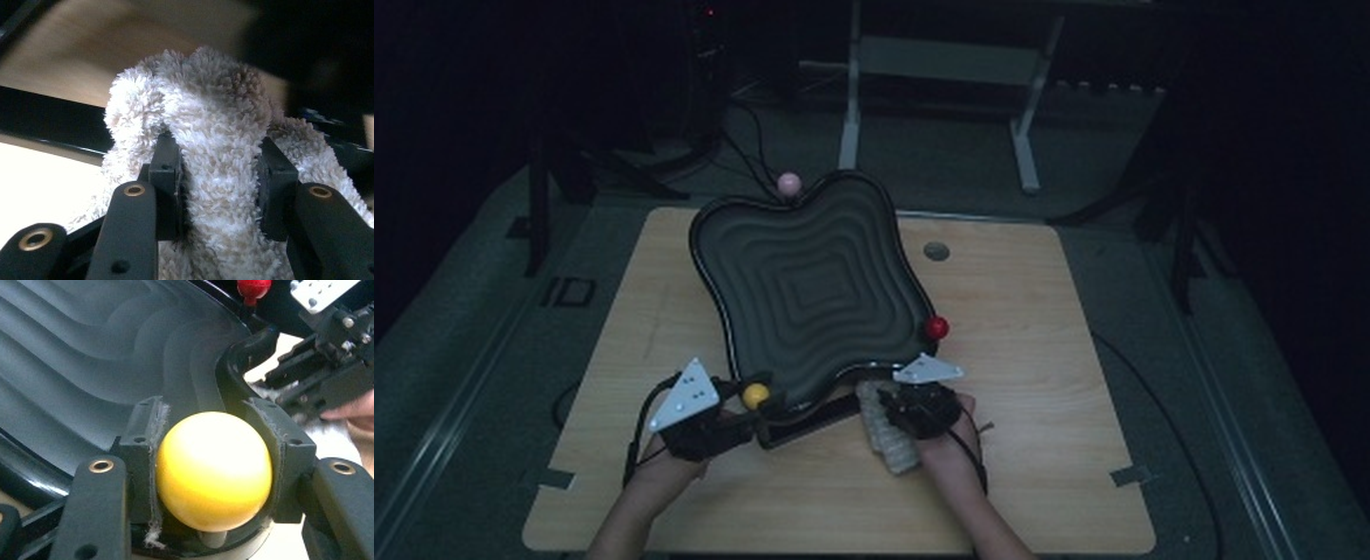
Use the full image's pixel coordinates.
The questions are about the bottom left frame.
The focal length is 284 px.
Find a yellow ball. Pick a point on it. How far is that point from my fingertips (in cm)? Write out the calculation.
Where the fingertips would meet: pixel (202, 432), depth ≈ 11.4 cm
Yellow ball: pixel (214, 470), depth ≈ 7.6 cm
Ahead = object depth - fingertip depth = 7.6 - 11.4 = -3.8 cm
Right of the fingertips ≈ 0.0 cm
Down from the fingertips ≈ 0.8 cm
Distance = sqrt(ahead^2 + right^2 + down^2) = sqrt((-3.8)^2 + 0.0^2 + 0.8^2) = 3.9 cm
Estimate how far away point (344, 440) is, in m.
0.25
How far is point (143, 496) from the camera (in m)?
0.08
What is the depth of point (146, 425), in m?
0.09
